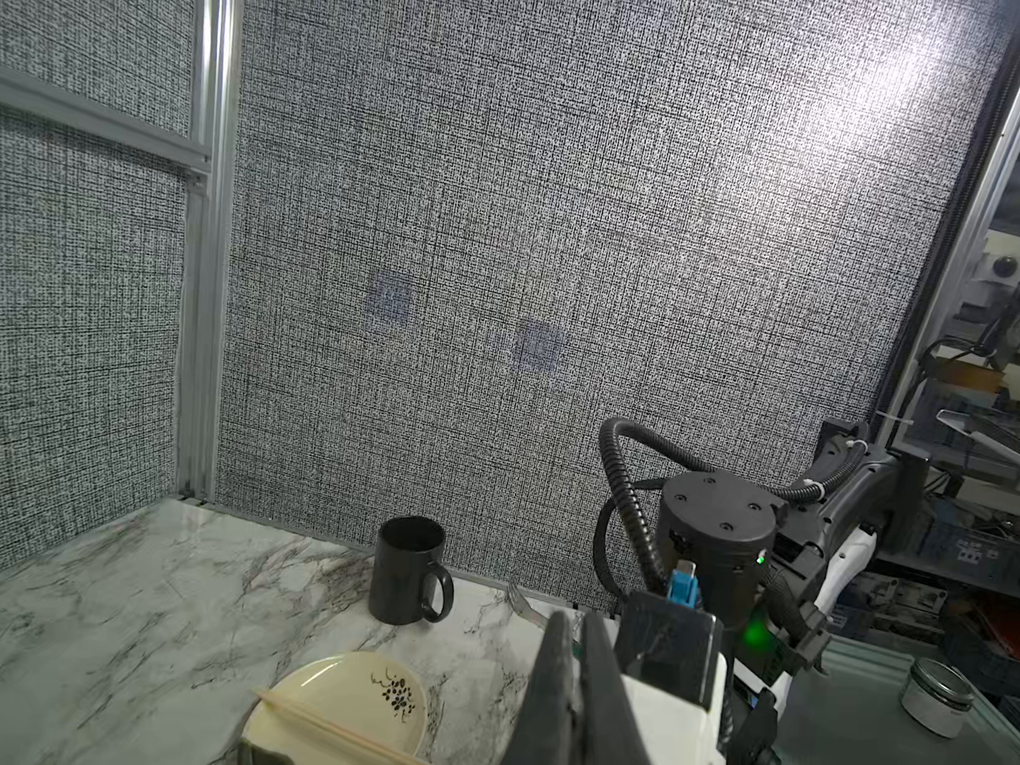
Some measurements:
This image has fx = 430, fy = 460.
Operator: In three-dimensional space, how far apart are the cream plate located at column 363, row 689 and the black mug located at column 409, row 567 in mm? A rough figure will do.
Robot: 115
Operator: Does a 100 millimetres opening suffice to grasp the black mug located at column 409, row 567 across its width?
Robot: yes
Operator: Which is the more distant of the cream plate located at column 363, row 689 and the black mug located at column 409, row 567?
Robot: black mug
